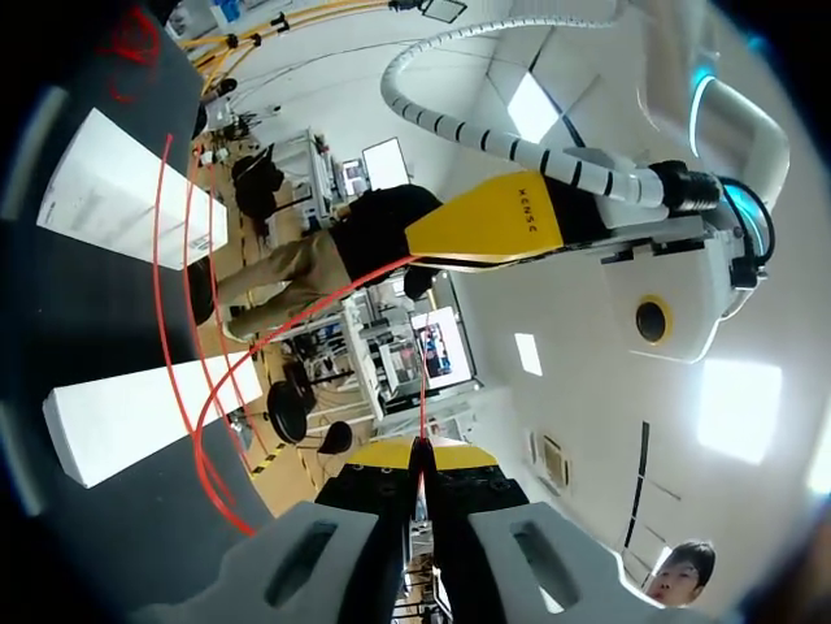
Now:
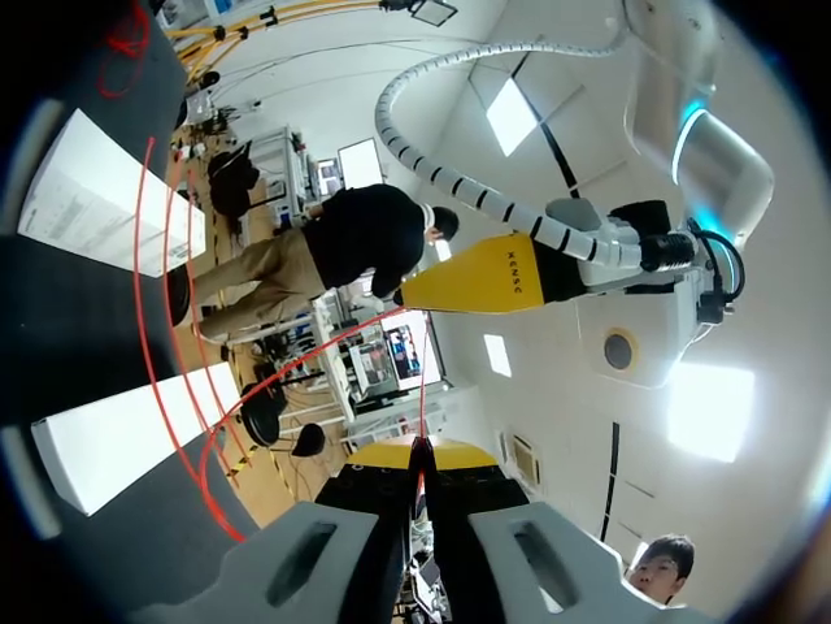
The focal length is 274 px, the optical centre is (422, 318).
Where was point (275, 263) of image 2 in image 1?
[306, 265]
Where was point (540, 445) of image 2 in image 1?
[570, 445]
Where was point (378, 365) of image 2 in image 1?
[408, 364]
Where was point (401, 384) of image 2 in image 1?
[432, 383]
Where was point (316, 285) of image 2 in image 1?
[344, 282]
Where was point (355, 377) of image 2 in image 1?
[385, 376]
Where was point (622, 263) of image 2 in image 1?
[643, 198]
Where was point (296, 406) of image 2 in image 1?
[325, 405]
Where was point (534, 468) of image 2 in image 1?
[563, 469]
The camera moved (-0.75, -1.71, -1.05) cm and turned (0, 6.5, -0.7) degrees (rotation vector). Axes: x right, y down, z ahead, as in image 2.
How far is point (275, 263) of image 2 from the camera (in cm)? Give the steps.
In image 1: (306, 265)
Lens distortion: too large to triangulate
Depth ≈ 118.8 cm
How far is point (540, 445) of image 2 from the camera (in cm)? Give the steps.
In image 1: (570, 445)
Lens distortion: too large to triangulate
Depth ≈ 299.4 cm
